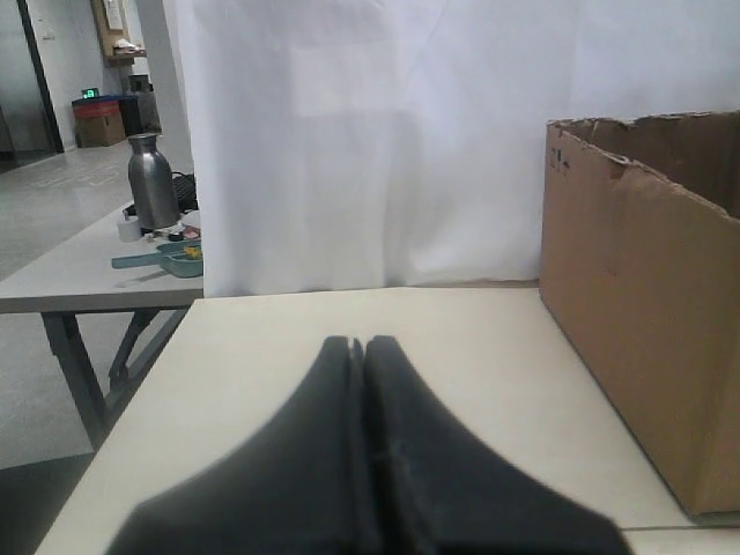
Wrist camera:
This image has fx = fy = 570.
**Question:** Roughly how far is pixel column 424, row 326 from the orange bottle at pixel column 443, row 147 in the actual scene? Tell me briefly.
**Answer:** I can't answer that: there isn't an orange bottle in the photo.

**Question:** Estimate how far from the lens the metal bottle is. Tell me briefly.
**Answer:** I'd say 1.054 metres.

